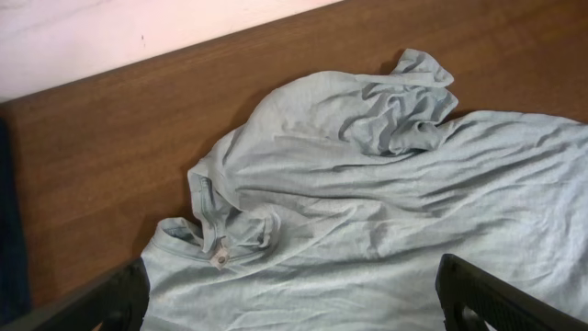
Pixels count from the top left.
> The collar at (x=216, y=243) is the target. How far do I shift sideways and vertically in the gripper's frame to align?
Left by 7.9 centimetres, down by 13.1 centimetres
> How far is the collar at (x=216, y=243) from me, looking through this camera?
30.2 centimetres
